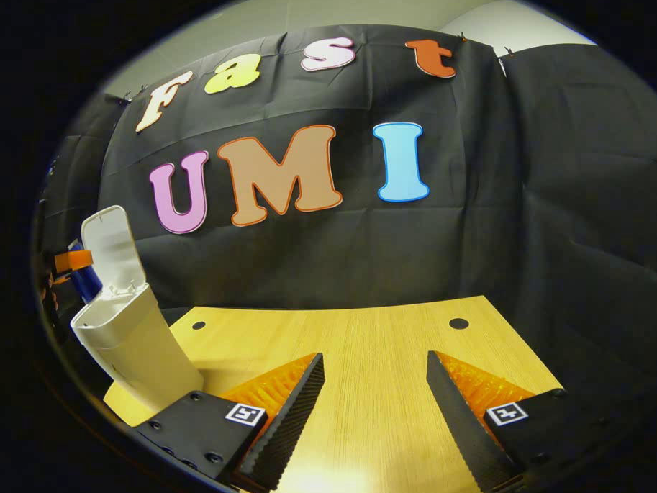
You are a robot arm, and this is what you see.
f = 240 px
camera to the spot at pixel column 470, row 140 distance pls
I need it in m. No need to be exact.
0.59 m
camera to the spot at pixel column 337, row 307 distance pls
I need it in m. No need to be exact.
0.75 m
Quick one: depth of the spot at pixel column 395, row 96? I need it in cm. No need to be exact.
57 cm
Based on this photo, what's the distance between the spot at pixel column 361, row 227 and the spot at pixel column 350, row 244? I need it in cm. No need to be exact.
7 cm
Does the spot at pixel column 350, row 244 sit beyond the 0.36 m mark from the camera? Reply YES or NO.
YES
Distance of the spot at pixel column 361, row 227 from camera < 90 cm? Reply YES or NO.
YES
